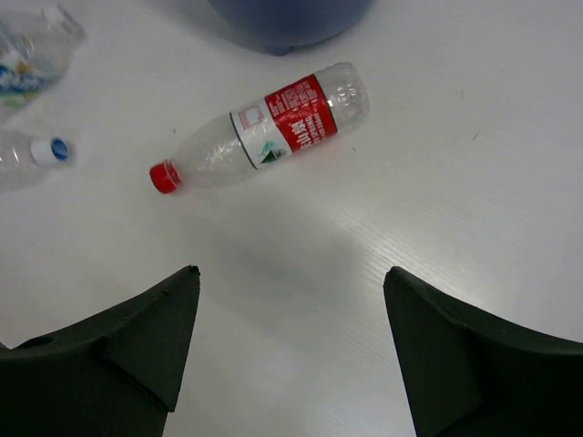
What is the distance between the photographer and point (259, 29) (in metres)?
0.331

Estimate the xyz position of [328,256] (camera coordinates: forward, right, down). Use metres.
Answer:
(0.378, 0.032, 0.035)

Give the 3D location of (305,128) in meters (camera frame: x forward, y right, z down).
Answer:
(0.338, 0.007, -0.089)

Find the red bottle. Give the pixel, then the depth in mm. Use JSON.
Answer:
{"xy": [273, 127], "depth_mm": 333}

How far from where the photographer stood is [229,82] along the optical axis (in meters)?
0.403

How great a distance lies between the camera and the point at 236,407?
378mm

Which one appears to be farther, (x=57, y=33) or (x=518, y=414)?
(x=57, y=33)

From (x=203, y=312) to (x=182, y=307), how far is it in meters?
0.278

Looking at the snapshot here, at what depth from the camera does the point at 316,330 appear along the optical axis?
374mm

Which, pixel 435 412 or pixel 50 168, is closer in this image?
pixel 435 412

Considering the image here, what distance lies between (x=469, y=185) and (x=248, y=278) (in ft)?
0.824

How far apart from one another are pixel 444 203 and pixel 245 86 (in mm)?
250

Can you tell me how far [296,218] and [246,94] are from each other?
0.150 m

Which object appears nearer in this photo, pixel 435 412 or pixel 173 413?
pixel 435 412

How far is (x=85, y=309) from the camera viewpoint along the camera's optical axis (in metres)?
0.404

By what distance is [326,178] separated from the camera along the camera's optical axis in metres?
0.383

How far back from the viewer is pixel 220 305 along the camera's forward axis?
387mm

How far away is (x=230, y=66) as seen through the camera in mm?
404
